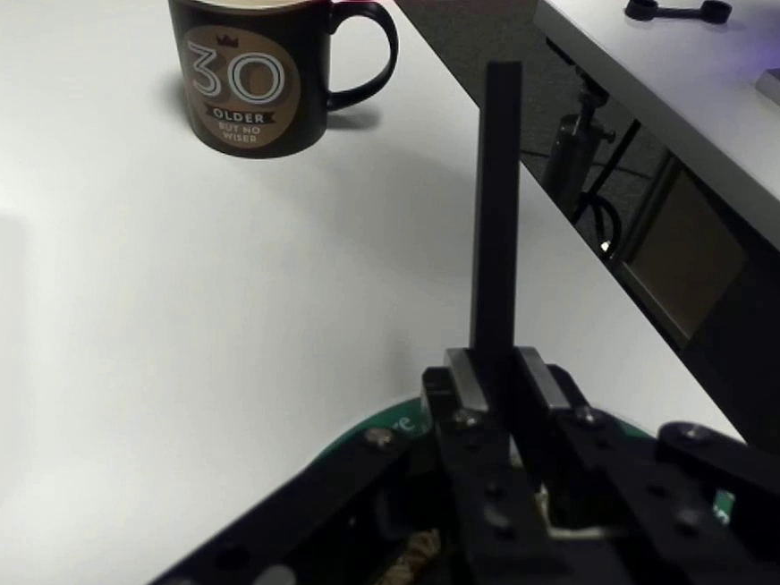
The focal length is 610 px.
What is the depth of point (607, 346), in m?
0.29
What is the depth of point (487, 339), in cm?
16.6
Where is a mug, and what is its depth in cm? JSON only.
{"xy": [262, 101], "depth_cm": 34.2}
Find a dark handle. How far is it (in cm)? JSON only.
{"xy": [345, 99], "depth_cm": 37.9}
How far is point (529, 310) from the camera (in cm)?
30.4
